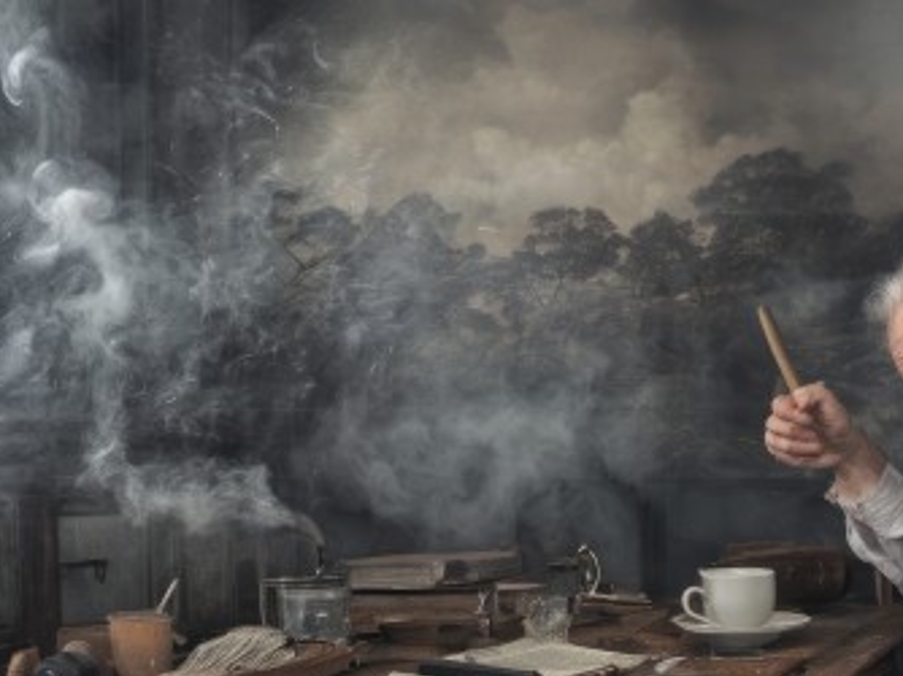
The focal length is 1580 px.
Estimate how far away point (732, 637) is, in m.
3.037
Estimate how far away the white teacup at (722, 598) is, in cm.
308.6
